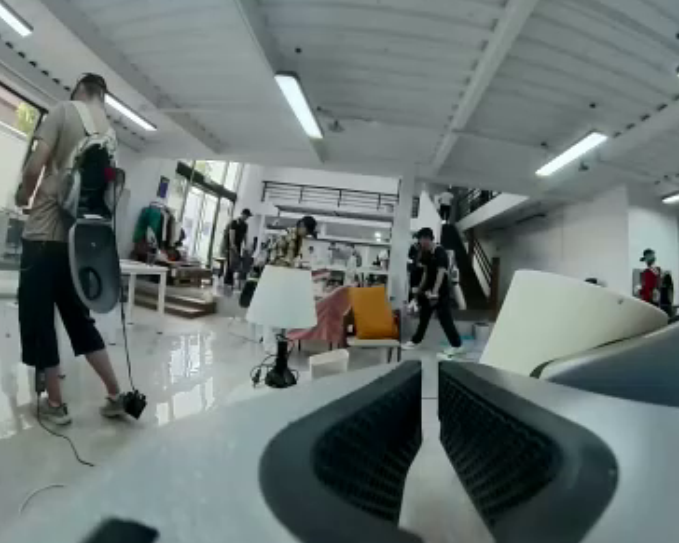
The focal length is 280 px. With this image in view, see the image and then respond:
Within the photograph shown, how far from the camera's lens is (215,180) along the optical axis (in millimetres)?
5277

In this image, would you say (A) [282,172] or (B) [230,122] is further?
(A) [282,172]

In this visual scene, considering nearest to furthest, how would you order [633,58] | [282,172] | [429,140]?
1. [633,58]
2. [429,140]
3. [282,172]

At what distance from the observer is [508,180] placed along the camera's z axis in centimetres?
393.6

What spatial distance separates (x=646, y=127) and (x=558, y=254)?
318.2 centimetres

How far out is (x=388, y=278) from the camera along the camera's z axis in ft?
13.493

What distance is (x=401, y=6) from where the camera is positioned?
1.420 m

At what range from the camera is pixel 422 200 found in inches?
196.18

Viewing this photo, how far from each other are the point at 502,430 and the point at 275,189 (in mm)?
5211

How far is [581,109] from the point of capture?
5.946 feet

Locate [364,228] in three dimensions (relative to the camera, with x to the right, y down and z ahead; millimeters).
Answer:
(358, -632, 4176)

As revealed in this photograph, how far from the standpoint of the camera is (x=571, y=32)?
108.0cm

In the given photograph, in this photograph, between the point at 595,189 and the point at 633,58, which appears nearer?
the point at 633,58

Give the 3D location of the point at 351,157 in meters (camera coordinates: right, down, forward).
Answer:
(0.135, -1.818, 4.358)

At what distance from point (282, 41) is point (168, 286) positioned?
4.369 meters

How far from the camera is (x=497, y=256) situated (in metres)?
4.794

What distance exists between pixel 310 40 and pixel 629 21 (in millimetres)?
2496

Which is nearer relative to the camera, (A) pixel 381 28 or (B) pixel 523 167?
(A) pixel 381 28

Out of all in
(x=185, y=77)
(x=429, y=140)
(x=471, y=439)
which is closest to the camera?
(x=471, y=439)

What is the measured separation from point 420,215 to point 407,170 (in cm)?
109.9

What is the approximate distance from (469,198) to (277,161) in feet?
11.526

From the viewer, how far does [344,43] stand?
1.946 m

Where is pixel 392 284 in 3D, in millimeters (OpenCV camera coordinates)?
(758, 200, 4099)
